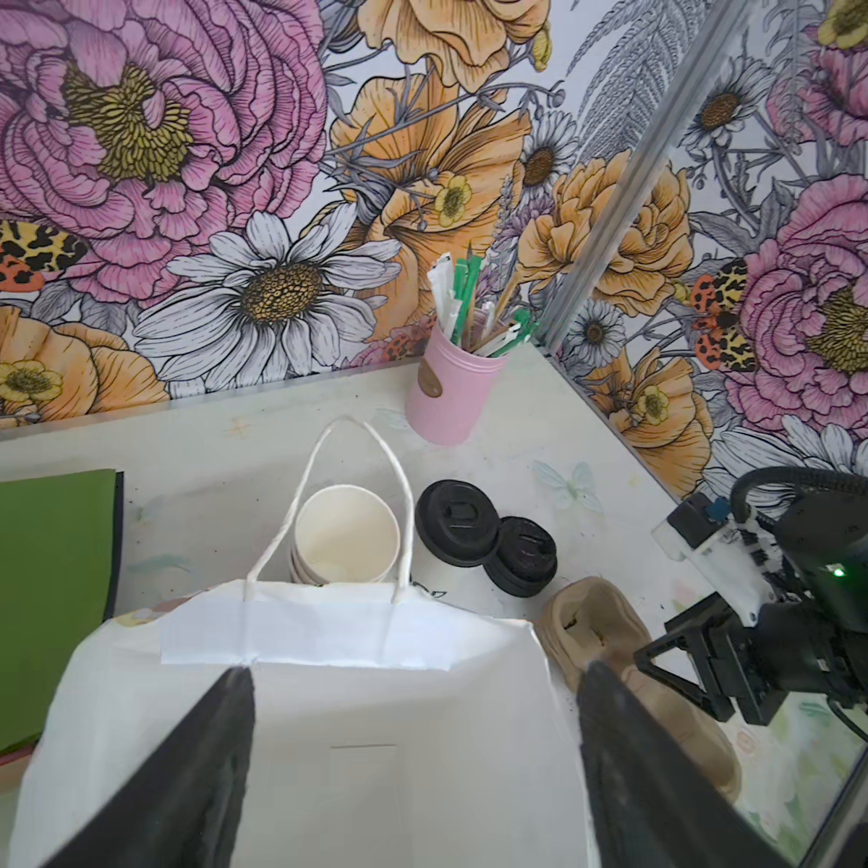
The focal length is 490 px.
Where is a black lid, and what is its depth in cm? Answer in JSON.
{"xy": [520, 568], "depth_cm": 55.6}
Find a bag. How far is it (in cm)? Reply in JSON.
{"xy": [404, 788], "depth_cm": 42.2}
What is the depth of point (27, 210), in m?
0.426
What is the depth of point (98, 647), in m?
0.199
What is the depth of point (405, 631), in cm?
26.4
